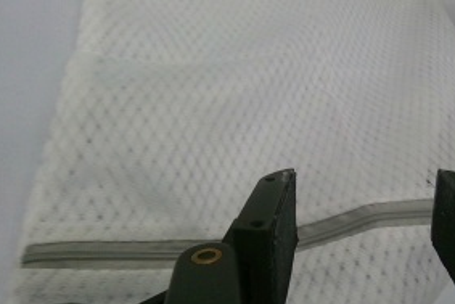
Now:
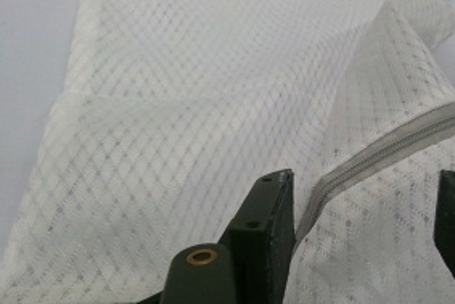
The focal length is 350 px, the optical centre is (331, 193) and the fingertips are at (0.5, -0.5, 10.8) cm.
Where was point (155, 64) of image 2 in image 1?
[162, 30]
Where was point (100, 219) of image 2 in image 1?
[117, 166]
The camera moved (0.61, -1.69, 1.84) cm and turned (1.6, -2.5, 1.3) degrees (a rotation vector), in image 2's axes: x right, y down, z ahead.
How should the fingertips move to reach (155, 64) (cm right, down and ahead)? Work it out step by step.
Match in image 1: (162, 30)
Lens distortion: small
With the camera's turn undone = (162, 30) rotated by (-1.6, 2.5, -1.3) degrees = (179, 48)
Disparity in x = 179 − 155 = 24 px
Pixels from centre = 179 − 331 = -152 px
Depth = (focal length × move right − pixels from centre × move ahead) ÷ disparity = (350 × 0.61 − (-152) × 1.84) ÷ 24 = (213.5 − (-279.68)) ÷ 24 = 493.18 ÷ 24 = 20.5 cm
Right of the camera = (x − centre x) × depth ÷ focal length = (155 − 331) × 20.5 ÷ 350 = -10.3 cm
Down from the camera = (y − centre y) × depth ÷ focal length = (64 − 193) × 20.5 ÷ 350 = -7.6 cm
From the fingertips = (right, down, depth) − fingertips = (-10.3, -7.6, 20.5) − (0.5, -0.5, 10.8) = (-10.8, -7.1, 9.7) cm
Between the fingers? no
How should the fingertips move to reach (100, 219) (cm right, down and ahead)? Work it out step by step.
Match in image 1: (117, 166)
Lens distortion: small
With the camera's turn undone = (117, 166) rotated by (-1.6, 2.5, -1.3) degrees = (137, 181)
Disparity in y = 181 − 219 = -38 px
Pixels from centre = 181 − 193 = -12 px
Depth = (focal length × move down − pixels from centre × move ahead) ÷ disparity = (350 × (-1.69) − (-12) × 1.84) ÷ (-38) = (-591.5 − (-22.08)) ÷ (-38) = -569.42 ÷ (-38) = 15.0 cm
Right of the camera = (x − centre x) × depth ÷ focal length = (100 − 331) × 15.0 ÷ 350 = -9.9 cm
Down from the camera = (y − centre y) × depth ÷ focal length = (219 − 193) × 15.0 ÷ 350 = 1.1 cm
From the fingertips = (right, down, depth) − fingertips = (-9.9, 1.1, 15.0) − (0.5, -0.5, 10.8) = (-10.4, 1.6, 4.2) cm
Between the fingers? no
